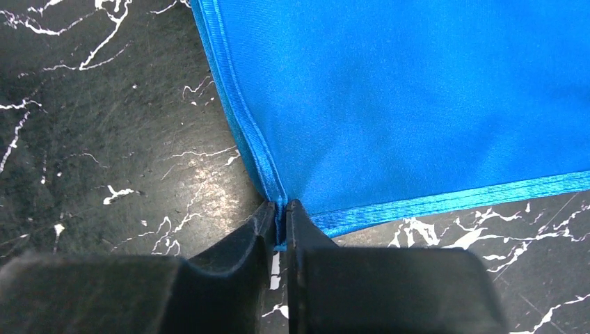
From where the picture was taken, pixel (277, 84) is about 148 mm away.
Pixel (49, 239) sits 152 mm from the camera.
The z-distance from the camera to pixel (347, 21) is 146 mm.
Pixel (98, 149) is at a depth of 148 mm.
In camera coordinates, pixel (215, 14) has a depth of 140 mm.
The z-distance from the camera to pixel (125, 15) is 142 mm.
